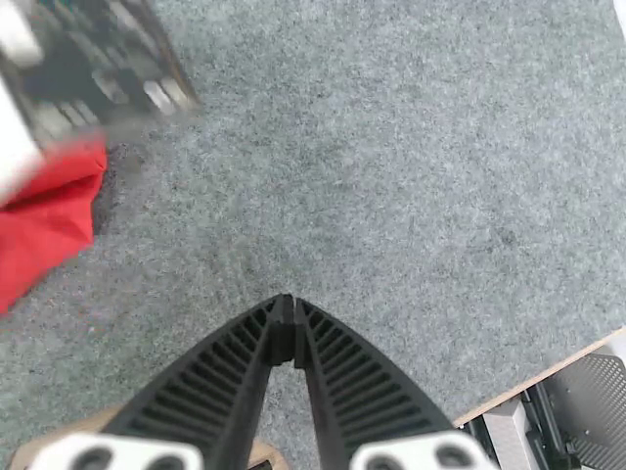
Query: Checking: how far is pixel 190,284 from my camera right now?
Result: ~250 mm
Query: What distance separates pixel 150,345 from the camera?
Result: ~238 mm
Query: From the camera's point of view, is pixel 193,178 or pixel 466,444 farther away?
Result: pixel 193,178
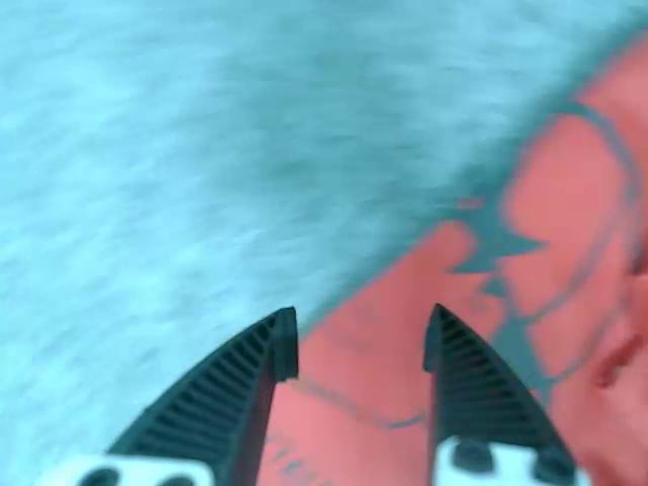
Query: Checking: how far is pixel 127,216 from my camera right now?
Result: ~173 mm
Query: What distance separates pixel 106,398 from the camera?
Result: ~187 mm
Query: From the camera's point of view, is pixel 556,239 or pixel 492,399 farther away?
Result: pixel 556,239
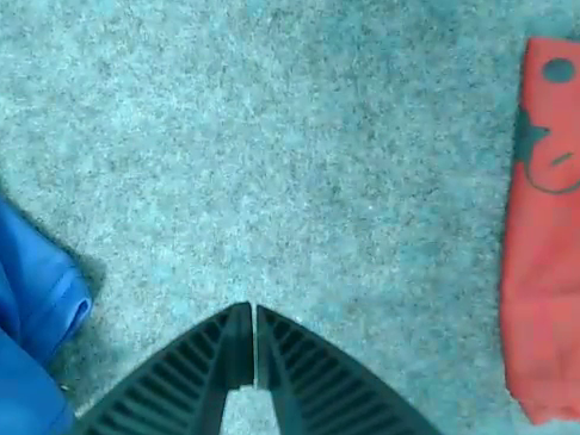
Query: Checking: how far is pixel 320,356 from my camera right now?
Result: ~109 mm
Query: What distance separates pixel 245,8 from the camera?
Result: ~211 mm
